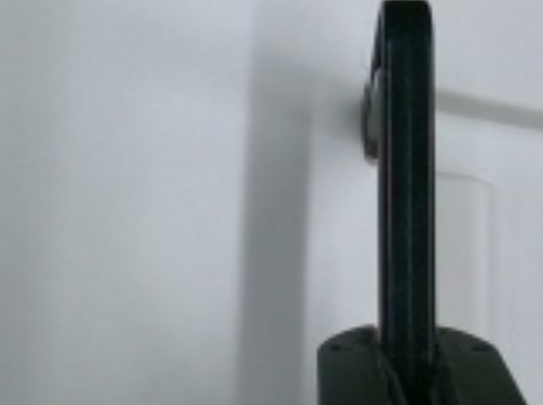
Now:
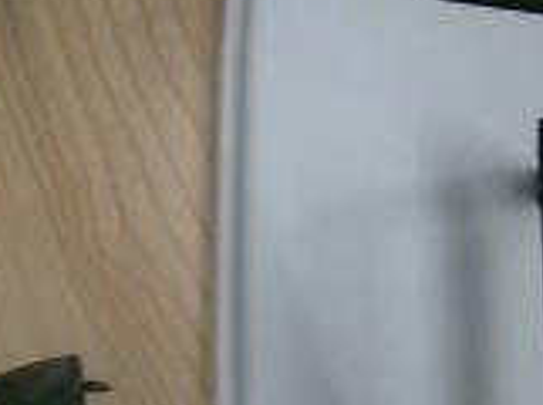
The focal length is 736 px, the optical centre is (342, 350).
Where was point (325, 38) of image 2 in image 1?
out of view
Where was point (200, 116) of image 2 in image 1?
out of view
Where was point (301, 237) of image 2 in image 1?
out of view
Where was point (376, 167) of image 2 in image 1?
out of view
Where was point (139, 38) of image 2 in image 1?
out of view
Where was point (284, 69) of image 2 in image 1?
out of view
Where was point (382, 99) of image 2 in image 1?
out of view
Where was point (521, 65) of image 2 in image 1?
out of view
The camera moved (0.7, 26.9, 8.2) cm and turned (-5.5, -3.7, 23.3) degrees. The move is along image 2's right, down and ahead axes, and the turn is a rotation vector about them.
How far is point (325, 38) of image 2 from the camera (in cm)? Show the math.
In image 1: out of view, so can't triangulate
Depth ≈ 19.3 cm
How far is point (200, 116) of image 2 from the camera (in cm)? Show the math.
In image 1: out of view, so can't triangulate
Depth ≈ 21.1 cm
